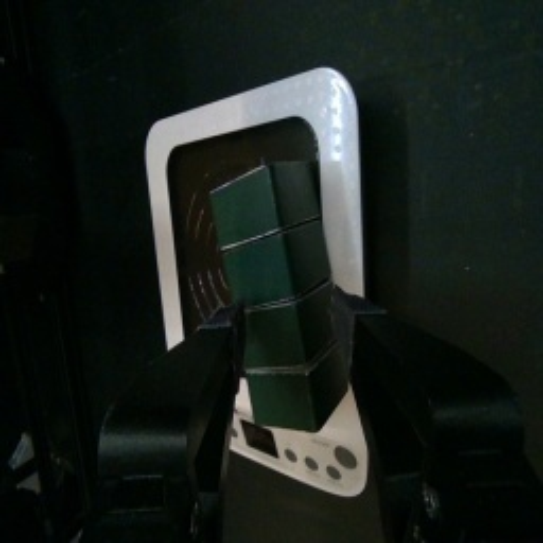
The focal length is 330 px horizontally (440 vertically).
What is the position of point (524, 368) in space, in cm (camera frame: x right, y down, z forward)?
(12.2, 3.4, 15.8)

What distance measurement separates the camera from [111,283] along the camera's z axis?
0.403 meters

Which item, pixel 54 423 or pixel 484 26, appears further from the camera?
pixel 54 423

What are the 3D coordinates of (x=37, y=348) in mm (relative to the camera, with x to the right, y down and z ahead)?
(-422, 103, 595)

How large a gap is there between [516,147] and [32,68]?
0.532 metres

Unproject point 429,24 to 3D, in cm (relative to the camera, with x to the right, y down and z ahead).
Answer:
(7.7, -9.1, 16.1)

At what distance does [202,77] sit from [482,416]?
0.823 feet

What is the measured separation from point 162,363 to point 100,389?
445mm

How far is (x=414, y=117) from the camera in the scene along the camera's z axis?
0.171 m

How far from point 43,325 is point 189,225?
445 mm

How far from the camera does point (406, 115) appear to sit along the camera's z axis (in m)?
0.173

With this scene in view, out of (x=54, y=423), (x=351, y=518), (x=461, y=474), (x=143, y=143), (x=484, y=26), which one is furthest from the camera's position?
(x=54, y=423)

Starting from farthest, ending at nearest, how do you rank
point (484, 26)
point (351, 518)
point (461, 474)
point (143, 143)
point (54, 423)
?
point (54, 423) > point (143, 143) > point (351, 518) > point (484, 26) > point (461, 474)

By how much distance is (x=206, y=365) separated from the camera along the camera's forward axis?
0.302 feet

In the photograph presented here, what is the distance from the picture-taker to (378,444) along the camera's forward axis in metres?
0.106

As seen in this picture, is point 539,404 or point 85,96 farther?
point 85,96

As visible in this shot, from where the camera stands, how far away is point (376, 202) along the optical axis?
7.48 inches

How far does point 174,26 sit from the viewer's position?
0.268 meters

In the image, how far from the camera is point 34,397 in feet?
2.078

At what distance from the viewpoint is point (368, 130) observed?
0.186 m

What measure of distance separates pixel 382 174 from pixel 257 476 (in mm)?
214

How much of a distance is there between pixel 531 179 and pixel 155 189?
23.8cm

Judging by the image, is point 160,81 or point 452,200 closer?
point 452,200
